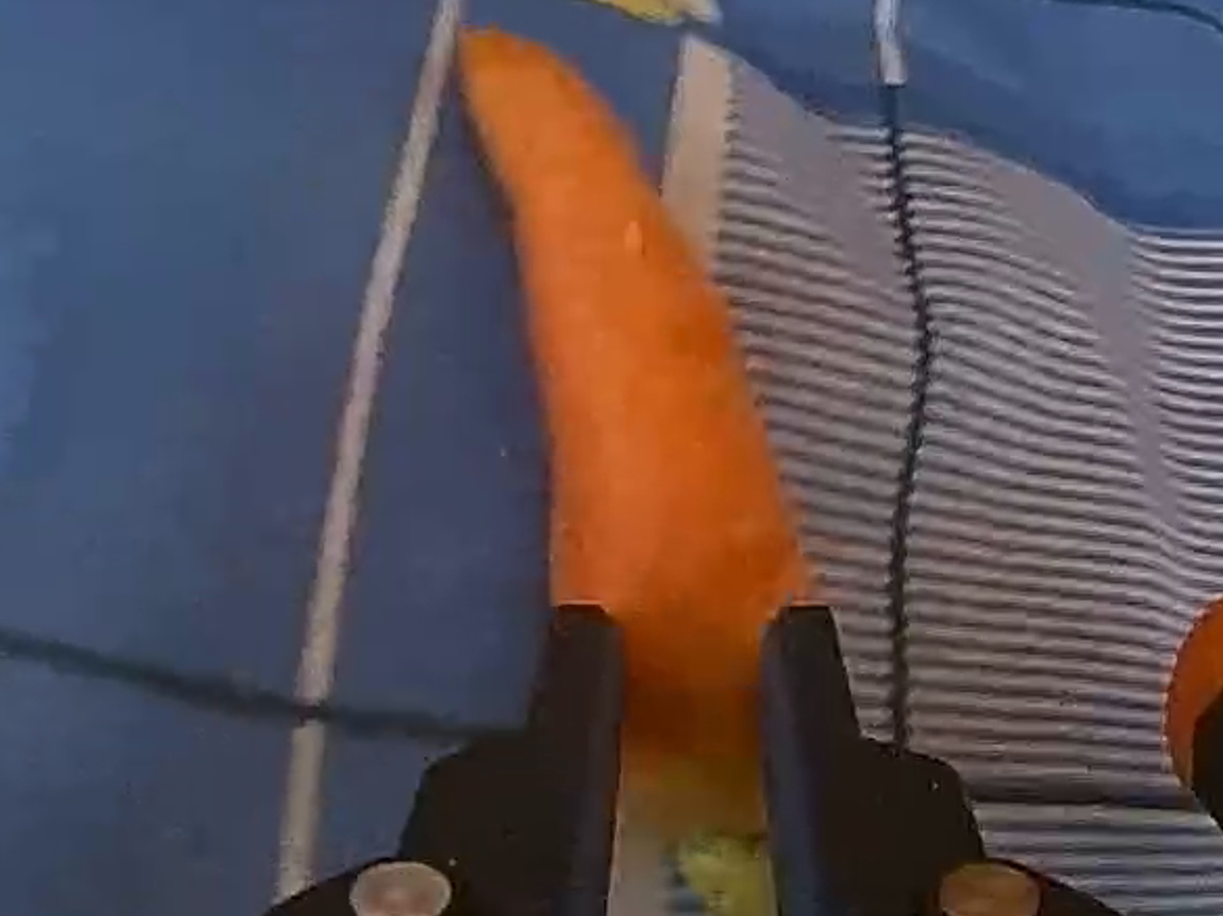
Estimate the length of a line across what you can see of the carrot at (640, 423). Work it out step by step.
Physical span ≈ 2.4 cm
Edges: (551, 452), (748, 389)
Span in pixels = √((748 − 551)² + (452 − 389)²) = 207 px
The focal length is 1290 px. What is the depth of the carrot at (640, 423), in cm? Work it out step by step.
Distance = focal length × physical span ÷ span in pixels = 1290 × 2.4 ÷ 207 = 15.0 cm
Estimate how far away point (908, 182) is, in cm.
20.3
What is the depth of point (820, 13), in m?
0.214
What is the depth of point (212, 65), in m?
0.155
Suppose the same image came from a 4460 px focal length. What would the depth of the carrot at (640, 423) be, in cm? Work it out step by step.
Distance = focal length × physical span ÷ span in pixels = 4460 × 2.4 ÷ 207 = 51.7 cm
